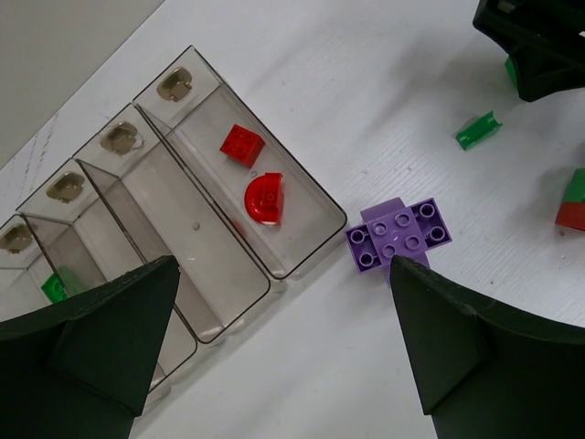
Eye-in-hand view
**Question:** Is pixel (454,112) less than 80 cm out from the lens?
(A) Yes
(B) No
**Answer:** A

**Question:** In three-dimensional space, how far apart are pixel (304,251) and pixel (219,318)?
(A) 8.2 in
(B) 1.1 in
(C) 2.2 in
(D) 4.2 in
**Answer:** D

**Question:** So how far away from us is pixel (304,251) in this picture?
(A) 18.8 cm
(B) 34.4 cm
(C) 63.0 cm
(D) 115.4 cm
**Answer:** B

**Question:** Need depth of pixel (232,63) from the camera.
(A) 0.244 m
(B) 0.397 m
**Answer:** B

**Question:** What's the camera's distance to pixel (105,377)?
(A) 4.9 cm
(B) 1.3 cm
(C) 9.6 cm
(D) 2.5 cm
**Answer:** C

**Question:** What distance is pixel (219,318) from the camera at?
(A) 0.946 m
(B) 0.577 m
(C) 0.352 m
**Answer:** C

